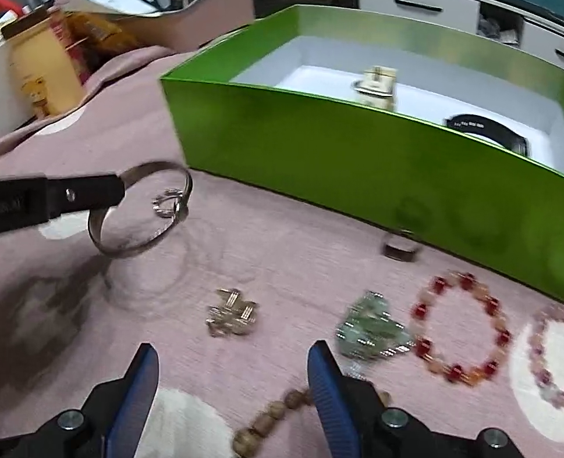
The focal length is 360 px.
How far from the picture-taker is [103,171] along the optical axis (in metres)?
0.262

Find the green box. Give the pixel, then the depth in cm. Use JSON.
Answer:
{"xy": [385, 161], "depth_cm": 17.0}

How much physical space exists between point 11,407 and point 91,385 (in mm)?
53

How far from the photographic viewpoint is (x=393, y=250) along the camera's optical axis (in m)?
0.191

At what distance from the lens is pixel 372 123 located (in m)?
0.158

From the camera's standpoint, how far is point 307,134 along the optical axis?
0.596 ft

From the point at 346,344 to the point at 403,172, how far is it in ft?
0.282

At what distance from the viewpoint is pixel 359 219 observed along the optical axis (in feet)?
0.683

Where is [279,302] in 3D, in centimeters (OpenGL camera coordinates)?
(-0.1, -3.6, -17.3)

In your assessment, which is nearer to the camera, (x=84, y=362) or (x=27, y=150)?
(x=84, y=362)

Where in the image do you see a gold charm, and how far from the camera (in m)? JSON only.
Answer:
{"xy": [233, 318], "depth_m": 0.167}

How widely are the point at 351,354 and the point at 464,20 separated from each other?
181.5 cm

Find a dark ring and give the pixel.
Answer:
(400, 248)

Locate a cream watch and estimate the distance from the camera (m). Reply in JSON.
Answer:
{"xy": [379, 82], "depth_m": 0.207}

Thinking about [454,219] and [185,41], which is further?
[185,41]

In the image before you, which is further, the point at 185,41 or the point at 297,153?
the point at 185,41

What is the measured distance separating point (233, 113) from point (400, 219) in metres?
0.109

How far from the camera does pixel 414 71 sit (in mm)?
309

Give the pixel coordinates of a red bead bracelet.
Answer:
(460, 329)

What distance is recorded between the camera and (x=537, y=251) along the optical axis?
0.497 ft

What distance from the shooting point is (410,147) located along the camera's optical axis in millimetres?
157

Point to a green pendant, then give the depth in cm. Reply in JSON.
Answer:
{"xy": [370, 326], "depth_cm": 15.5}

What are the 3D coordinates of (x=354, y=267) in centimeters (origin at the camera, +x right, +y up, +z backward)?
(3.8, -2.0, -18.5)
